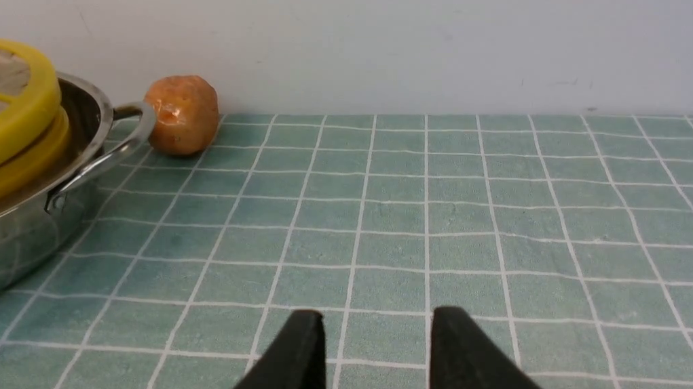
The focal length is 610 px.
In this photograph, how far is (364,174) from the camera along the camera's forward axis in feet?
1.61

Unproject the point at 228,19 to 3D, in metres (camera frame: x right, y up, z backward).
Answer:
(-0.104, 0.155, -0.546)

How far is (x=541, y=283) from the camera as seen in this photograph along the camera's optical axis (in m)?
0.37

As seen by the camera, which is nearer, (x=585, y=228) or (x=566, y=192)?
(x=585, y=228)

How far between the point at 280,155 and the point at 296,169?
0.03 meters

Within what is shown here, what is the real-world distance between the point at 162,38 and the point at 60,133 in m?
0.19

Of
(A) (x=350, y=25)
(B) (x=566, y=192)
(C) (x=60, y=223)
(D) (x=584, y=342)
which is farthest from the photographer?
(A) (x=350, y=25)

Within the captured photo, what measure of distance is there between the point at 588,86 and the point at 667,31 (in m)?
0.07

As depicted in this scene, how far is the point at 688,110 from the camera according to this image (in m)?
0.56

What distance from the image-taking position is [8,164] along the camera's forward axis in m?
0.36

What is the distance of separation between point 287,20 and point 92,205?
0.737 ft

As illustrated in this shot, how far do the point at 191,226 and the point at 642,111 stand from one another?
411mm

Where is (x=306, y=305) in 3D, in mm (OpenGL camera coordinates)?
(-24, -66, -365)

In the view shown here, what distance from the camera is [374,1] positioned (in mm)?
525

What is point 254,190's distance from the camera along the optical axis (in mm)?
479

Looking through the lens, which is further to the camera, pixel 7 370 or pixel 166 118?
pixel 166 118

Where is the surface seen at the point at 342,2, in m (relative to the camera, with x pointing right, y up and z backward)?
(-0.003, 0.165, -0.527)

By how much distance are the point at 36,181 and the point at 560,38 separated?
42.1 cm

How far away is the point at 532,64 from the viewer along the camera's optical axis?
1.786ft

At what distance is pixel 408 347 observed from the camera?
0.33 metres

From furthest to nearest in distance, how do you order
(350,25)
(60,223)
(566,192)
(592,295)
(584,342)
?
1. (350,25)
2. (566,192)
3. (60,223)
4. (592,295)
5. (584,342)

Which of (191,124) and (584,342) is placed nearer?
(584,342)

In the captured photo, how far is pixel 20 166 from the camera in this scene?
0.37m
